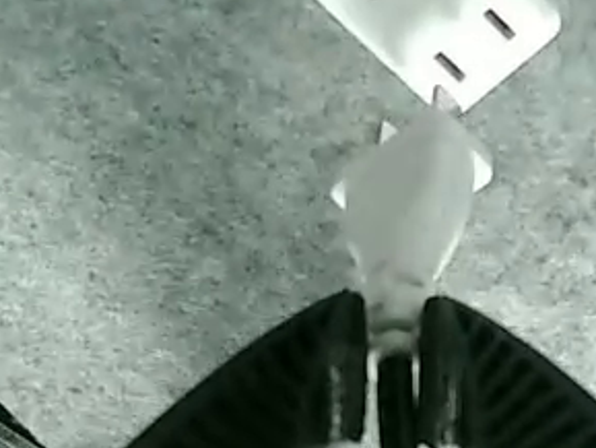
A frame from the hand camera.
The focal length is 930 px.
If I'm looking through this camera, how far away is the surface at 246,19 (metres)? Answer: 0.185 metres
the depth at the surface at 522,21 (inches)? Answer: 6.0 inches
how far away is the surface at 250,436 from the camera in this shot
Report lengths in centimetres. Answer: 10.3 centimetres
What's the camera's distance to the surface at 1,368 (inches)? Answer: 10.1 inches
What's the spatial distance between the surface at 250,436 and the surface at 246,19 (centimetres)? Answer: 10.3 centimetres
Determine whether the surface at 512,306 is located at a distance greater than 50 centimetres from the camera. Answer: no
